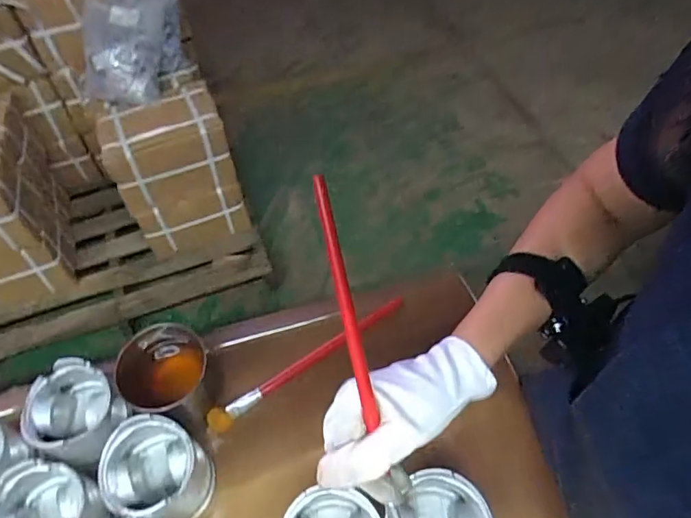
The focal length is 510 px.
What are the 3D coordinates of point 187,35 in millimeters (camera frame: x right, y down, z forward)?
(-537, -750, 1745)

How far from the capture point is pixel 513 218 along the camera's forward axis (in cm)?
204.8

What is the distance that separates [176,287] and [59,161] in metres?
0.63

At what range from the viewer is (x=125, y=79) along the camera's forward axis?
135.9cm

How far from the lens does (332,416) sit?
0.35m

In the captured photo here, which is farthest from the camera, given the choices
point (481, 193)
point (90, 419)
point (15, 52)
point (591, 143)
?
point (591, 143)

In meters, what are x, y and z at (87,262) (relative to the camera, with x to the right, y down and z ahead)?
(-0.838, 0.011, 1.595)

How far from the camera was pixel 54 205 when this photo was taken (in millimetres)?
1651

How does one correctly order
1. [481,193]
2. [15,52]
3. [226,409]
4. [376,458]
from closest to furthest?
[376,458] → [226,409] → [15,52] → [481,193]

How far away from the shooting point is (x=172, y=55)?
5.054 feet

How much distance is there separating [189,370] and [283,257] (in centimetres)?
114.6

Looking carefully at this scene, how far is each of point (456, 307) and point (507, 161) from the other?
165.6 cm

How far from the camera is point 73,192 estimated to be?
1.78 meters

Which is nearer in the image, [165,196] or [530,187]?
[165,196]

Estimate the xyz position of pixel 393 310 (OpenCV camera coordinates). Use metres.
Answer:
(0.058, 0.065, 0.629)

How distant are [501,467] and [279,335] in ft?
0.95

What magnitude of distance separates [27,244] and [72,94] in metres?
0.53

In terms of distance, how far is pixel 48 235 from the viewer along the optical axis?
1.41m

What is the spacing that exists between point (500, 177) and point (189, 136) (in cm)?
125.8

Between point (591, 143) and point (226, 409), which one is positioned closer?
point (226, 409)

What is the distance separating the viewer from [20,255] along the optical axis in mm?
1406

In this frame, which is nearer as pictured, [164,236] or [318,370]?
[318,370]

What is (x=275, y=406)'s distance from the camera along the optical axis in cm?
56.6
